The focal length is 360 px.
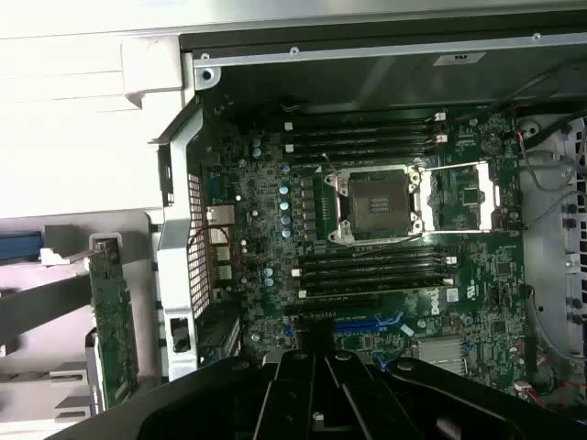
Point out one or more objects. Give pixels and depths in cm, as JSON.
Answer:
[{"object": "gpu", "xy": [115, 321], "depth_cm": 31.3}]

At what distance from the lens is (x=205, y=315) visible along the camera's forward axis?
0.293m

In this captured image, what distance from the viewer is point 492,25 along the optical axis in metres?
0.202

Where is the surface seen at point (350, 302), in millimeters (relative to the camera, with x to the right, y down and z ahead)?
(57, 75, 351)

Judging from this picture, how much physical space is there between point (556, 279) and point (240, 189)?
339mm

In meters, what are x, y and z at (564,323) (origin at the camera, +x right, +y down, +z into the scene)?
(0.285, 0.103, 0.373)

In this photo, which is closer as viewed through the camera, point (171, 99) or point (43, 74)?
point (171, 99)

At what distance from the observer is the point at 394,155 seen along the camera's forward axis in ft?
1.148

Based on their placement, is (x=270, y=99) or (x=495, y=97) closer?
(x=270, y=99)

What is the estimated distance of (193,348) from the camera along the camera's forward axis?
204 mm

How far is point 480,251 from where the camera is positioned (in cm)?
35.5

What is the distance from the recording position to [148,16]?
14.37 inches

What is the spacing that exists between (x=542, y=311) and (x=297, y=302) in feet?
0.846

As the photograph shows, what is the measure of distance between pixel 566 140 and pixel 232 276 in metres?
0.368

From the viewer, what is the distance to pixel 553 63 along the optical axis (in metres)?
0.261

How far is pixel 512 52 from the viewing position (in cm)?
23.7

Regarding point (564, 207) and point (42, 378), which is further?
point (564, 207)

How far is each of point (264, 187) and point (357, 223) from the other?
0.315 feet
